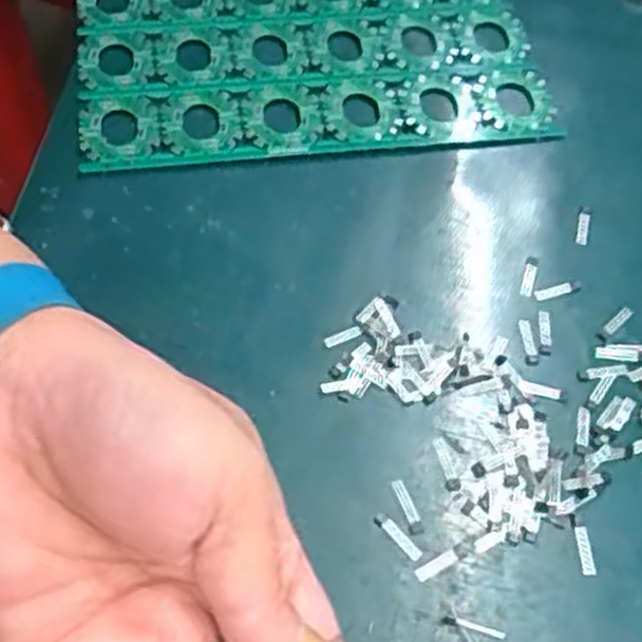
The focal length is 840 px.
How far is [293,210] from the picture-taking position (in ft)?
1.089

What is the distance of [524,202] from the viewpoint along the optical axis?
1.147ft

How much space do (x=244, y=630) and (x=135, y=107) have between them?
0.226m

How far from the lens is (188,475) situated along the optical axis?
189 millimetres

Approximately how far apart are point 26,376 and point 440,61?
0.265m

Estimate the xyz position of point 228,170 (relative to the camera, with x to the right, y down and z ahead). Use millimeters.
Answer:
(-38, -62, 341)

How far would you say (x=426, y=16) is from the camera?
0.398 meters

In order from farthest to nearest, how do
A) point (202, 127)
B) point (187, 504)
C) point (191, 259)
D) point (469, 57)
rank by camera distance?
point (469, 57) → point (202, 127) → point (191, 259) → point (187, 504)

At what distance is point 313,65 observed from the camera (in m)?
0.372

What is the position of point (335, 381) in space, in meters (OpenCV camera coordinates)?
(0.005, 0.021, 0.297)

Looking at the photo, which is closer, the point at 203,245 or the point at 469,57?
the point at 203,245

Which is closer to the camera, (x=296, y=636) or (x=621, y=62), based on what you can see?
(x=296, y=636)

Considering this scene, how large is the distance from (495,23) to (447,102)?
0.062m

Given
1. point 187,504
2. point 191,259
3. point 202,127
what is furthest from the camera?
point 202,127

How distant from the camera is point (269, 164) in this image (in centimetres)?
34.4

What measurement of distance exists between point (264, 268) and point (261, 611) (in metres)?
0.143

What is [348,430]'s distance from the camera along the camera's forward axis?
0.956 feet

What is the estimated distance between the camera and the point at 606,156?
14.34 inches

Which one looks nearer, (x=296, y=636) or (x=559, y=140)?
(x=296, y=636)

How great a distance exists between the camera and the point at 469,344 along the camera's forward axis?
30.9 centimetres

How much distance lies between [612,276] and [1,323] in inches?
9.27

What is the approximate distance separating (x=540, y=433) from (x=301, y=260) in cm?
10.5

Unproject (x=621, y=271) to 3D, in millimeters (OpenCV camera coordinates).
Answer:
(117, -20, 337)
